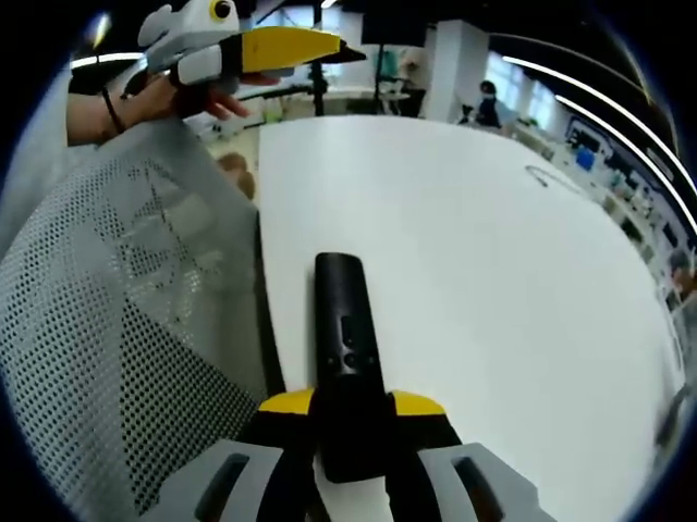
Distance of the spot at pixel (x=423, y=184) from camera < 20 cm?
No
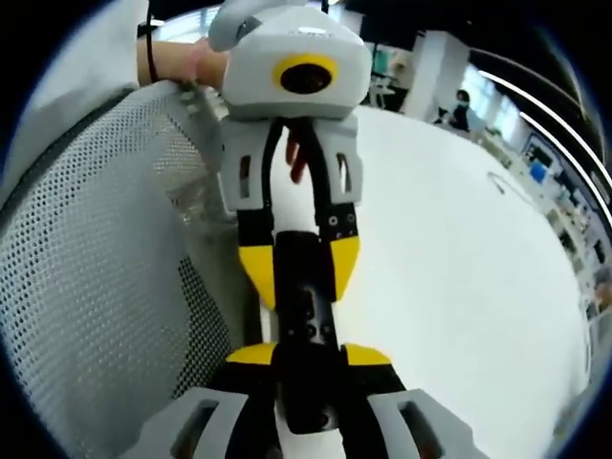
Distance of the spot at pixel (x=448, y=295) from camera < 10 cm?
No
